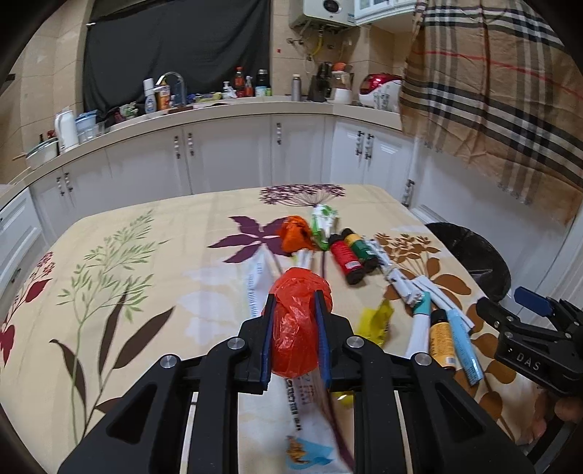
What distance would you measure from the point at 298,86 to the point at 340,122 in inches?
22.76

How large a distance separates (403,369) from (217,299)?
192mm

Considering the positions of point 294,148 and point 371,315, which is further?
point 294,148

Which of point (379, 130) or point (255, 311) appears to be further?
point (379, 130)

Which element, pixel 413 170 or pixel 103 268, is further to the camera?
pixel 413 170

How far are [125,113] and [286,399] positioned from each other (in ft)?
5.93

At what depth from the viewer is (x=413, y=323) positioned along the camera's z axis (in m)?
0.18

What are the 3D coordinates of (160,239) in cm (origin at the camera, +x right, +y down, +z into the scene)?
(-20.3, -0.9, 29.7)

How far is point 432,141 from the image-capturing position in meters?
0.51

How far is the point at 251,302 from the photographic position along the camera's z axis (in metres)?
0.18

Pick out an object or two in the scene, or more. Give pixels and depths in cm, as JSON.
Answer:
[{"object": "floral tablecloth", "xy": [127, 291], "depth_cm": 20.9}, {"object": "counter", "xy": [226, 109], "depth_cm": 86.3}, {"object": "crumpled red plastic bag", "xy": [297, 328], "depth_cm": 9.4}]

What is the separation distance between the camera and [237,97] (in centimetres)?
130.4

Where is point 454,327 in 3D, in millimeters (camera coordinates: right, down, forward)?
(159, 82, 169)

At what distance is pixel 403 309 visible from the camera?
0.676 ft

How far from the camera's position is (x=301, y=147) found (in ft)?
3.70

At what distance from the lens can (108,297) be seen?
197mm

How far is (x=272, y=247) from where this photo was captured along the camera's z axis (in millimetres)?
287

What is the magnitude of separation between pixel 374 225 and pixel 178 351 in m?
0.31
